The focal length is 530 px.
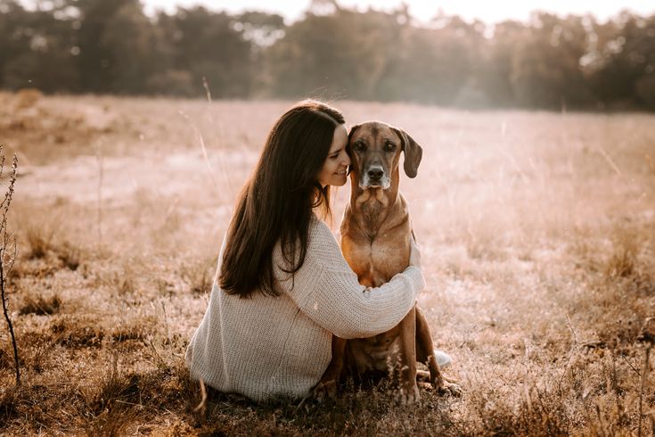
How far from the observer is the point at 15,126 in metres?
12.4

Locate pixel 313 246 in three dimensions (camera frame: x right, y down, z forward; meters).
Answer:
(-0.07, 0.14, 2.70)

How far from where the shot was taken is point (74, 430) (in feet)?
8.80

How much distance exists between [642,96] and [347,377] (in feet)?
104

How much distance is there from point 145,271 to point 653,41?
1422 inches

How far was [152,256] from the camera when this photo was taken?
17.7 feet

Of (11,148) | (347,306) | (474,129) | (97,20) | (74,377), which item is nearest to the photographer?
(347,306)

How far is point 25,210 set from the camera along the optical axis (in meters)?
6.58

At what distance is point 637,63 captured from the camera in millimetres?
31312

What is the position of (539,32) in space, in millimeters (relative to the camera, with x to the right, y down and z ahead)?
(13077, -11456, 32906)

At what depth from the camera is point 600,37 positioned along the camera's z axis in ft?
109

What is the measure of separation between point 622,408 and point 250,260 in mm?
1906

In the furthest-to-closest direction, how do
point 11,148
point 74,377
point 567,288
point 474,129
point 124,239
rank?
1. point 474,129
2. point 11,148
3. point 124,239
4. point 567,288
5. point 74,377

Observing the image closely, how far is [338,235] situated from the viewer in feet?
11.2

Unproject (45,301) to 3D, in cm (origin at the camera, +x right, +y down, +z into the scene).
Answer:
(-222, 66, 421)

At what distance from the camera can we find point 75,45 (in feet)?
114

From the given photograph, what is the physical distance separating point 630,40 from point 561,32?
4.01m

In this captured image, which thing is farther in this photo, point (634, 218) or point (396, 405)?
point (634, 218)

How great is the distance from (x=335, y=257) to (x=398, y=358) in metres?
0.63

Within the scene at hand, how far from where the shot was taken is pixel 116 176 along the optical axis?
31.4 feet

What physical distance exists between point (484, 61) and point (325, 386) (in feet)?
122

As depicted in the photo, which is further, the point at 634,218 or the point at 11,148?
the point at 11,148
